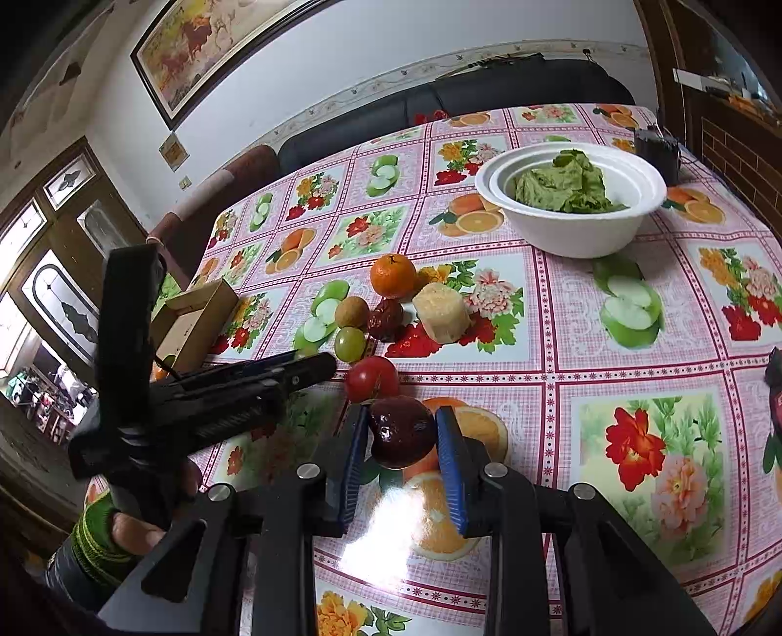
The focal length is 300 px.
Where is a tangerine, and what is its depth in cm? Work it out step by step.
Position in the image: (392, 275)
Edges: (369, 276), (417, 276)
Apparent span = 417 - 369 = 48 px
Physical span ≈ 3.7 cm
Distance = focal length · physical span / apparent span = 300 · 3.7 / 48 = 23.1 cm
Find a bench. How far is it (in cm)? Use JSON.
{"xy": [350, 129], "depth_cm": 122.3}
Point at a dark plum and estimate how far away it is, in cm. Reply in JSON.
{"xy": [402, 433], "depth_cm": 11.2}
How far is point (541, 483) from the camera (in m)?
0.121
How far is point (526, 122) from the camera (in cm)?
32.2
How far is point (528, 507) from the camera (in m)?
0.061
